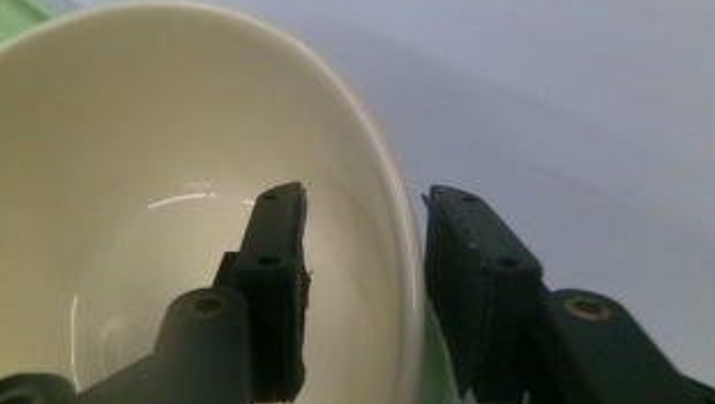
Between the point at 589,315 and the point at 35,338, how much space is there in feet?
0.44

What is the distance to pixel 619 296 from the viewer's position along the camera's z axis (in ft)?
0.41

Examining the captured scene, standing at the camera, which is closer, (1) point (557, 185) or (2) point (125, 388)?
(2) point (125, 388)

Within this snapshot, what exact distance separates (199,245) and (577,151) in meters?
0.11

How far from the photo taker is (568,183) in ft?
0.45

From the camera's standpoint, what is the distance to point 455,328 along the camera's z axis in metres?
0.09

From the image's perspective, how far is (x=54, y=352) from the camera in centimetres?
13.2

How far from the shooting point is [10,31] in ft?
0.64

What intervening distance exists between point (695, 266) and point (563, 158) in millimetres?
40

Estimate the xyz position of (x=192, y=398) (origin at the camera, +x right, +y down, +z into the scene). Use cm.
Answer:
(-1.8, 2.1, 5.4)

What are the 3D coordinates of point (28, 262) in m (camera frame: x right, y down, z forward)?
(-0.090, 0.017, 0.131)

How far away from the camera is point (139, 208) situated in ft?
0.46

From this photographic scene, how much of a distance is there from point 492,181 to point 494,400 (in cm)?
7.5

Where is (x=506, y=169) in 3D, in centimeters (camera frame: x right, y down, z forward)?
(4.1, -0.9, 14.2)

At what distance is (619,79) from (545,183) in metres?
0.04

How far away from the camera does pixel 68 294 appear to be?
0.454 feet

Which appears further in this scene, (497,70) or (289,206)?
(497,70)

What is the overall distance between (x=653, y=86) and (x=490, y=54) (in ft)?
0.15

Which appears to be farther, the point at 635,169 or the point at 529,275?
the point at 635,169

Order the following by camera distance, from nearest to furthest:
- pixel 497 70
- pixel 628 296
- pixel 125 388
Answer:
pixel 125 388, pixel 628 296, pixel 497 70

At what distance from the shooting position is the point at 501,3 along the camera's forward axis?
16.3 centimetres

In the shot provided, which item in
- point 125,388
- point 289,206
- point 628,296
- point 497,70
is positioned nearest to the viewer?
point 125,388

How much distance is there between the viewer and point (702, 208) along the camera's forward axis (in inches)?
5.15
